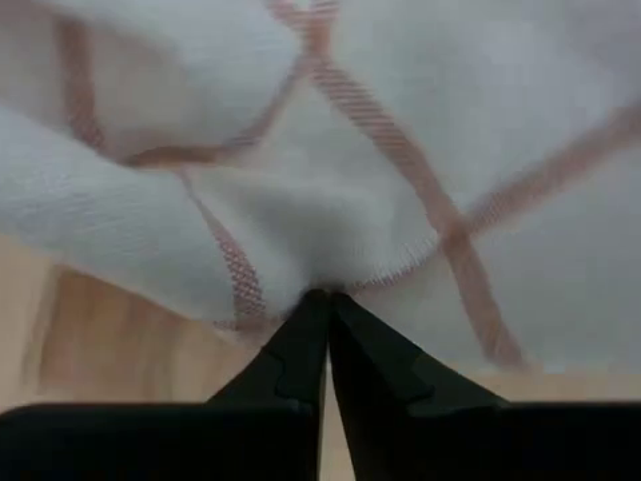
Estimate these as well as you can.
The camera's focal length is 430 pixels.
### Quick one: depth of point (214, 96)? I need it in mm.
97 mm.

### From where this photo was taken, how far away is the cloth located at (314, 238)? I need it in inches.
4 in.

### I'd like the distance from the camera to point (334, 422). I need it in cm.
12 cm.

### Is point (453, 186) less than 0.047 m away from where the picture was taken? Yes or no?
No.

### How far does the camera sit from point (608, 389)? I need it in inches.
5 in.

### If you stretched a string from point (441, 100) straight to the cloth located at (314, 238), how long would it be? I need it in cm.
4 cm.

